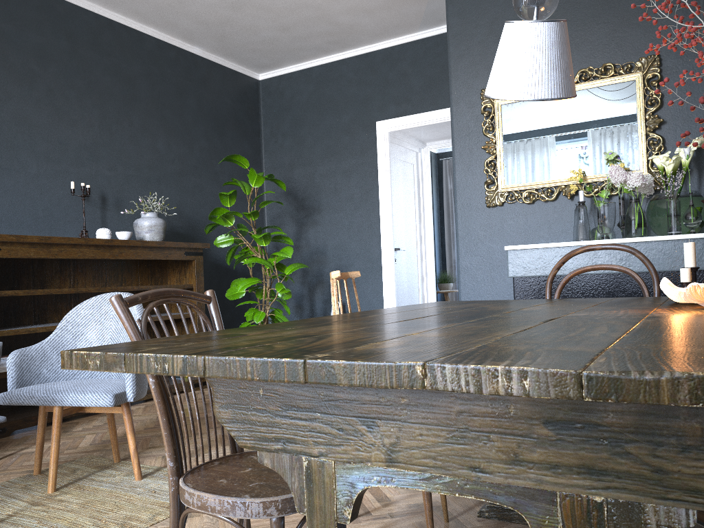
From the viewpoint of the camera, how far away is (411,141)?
612cm

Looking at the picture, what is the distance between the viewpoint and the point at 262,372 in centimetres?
77

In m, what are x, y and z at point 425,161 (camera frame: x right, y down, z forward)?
(0.77, -1.18, 6.41)

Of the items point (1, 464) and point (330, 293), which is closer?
point (1, 464)

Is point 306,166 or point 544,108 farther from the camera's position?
point 306,166

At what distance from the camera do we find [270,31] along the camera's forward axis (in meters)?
5.28

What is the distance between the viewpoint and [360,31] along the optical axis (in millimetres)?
5356

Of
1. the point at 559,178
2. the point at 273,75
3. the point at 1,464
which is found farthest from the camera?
the point at 273,75

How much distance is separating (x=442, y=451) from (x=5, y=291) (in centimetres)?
349

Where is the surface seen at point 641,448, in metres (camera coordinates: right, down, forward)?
(0.34, 0.20, 0.71)

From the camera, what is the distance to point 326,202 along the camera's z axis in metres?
5.96

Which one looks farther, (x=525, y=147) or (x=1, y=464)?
(x=525, y=147)

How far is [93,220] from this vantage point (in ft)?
15.0

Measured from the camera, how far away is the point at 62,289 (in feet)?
12.8

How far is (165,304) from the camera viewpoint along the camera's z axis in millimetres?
1505

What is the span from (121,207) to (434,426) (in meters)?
4.45

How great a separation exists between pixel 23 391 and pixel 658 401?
8.73 feet

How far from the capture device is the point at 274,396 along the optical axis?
99cm

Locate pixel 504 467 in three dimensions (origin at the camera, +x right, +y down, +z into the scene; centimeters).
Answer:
(20, 25, 80)

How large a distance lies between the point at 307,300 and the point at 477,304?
4185mm

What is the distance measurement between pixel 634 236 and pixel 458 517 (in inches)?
75.9

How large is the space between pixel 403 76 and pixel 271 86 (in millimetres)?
1500

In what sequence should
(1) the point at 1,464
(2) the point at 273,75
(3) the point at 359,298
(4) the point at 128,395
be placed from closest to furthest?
(4) the point at 128,395 < (1) the point at 1,464 < (3) the point at 359,298 < (2) the point at 273,75
